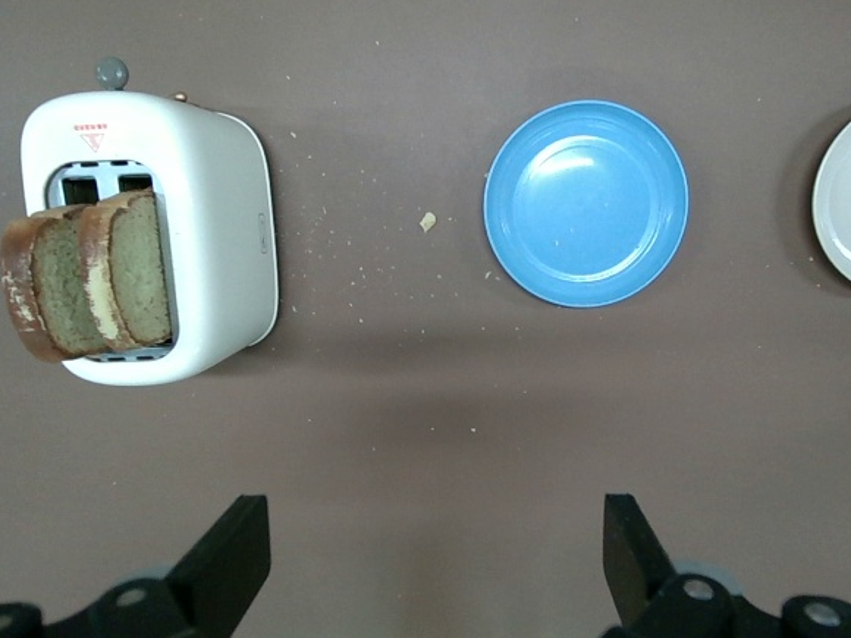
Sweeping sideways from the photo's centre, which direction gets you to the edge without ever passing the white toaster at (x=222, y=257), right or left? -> right
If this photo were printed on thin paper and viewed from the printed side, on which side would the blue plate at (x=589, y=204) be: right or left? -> right
